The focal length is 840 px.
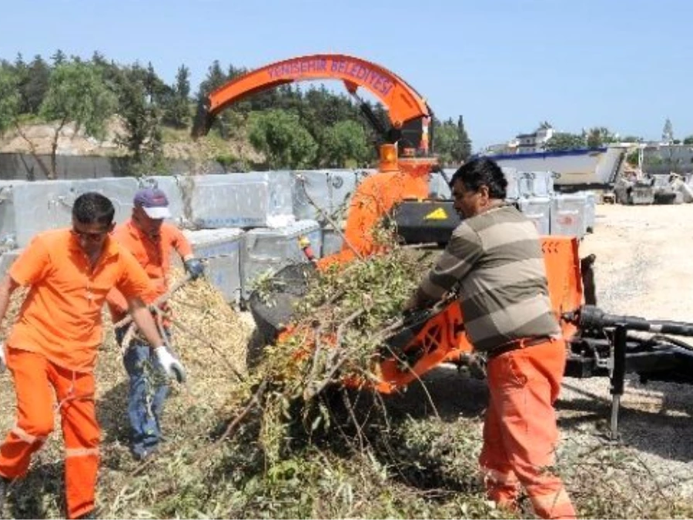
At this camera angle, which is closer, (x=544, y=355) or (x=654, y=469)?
(x=544, y=355)

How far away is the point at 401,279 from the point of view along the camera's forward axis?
197 inches

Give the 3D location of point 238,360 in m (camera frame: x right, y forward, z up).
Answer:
(-0.95, 7.32, -0.89)

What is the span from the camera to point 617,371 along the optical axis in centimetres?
537

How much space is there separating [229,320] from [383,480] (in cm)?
418

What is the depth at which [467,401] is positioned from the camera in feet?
20.9

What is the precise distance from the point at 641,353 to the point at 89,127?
145 feet

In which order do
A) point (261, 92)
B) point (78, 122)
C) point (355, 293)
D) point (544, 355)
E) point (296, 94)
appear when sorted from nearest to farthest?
1. point (544, 355)
2. point (355, 293)
3. point (261, 92)
4. point (78, 122)
5. point (296, 94)

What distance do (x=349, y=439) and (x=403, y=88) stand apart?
12.6ft

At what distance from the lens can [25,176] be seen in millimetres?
35965

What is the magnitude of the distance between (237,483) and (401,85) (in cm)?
423

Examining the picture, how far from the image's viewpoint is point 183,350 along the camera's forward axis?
6.79 metres

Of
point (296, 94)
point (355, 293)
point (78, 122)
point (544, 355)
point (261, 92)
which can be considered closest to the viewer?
point (544, 355)

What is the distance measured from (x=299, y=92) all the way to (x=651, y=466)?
62.9m

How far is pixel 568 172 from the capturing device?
94.7 ft

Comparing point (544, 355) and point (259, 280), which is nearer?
point (544, 355)

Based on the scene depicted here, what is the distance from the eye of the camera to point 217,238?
378 inches

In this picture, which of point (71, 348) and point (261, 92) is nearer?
point (71, 348)

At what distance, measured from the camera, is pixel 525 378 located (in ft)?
12.6

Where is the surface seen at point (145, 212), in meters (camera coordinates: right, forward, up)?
(-1.29, 5.28, 0.31)

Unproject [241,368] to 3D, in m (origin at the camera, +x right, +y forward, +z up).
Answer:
(-0.91, 7.18, -0.94)

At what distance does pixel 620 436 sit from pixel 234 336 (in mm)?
3614

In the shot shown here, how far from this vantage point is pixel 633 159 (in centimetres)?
6413
